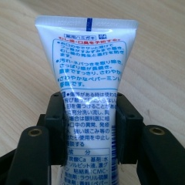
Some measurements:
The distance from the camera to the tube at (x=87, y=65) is 8.4 cm.
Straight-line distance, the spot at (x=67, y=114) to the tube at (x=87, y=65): 2.6 cm.
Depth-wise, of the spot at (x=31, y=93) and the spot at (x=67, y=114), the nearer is the spot at (x=67, y=114).
